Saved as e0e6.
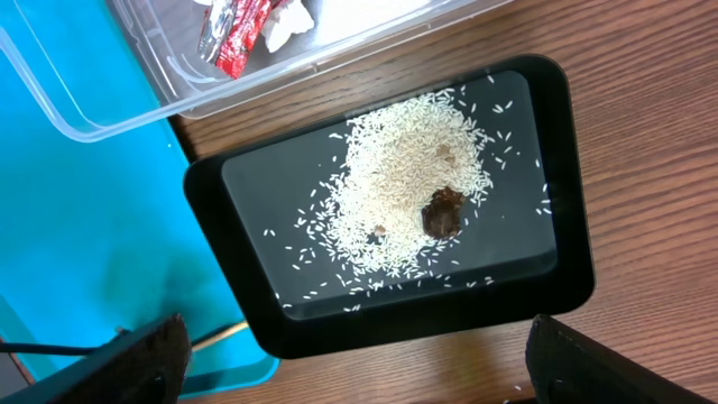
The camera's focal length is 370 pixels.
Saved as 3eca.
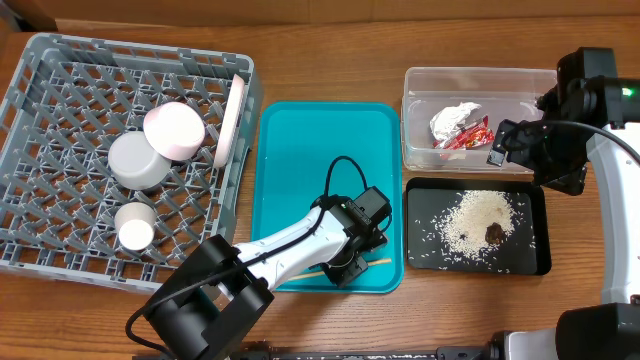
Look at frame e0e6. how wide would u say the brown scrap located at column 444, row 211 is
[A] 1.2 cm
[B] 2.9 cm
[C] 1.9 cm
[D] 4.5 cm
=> [B] 2.9 cm
